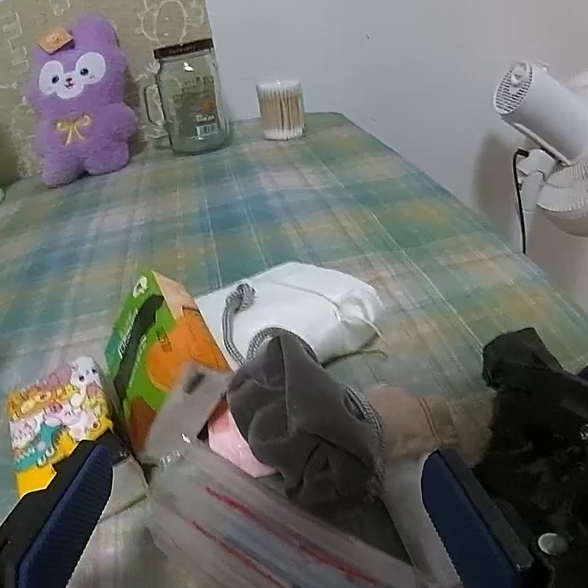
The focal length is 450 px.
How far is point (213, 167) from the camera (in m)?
0.464
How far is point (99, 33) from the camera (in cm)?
46.4
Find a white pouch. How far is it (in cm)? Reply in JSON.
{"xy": [333, 311], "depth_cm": 20.1}
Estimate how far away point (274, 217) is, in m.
0.344
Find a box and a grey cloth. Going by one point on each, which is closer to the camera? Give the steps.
Box: pixel (159, 330), depth: about 17.1 cm
Grey cloth: pixel (301, 422), depth: about 12.3 cm
Depths: 12.3 < 17.1
Closer: grey cloth
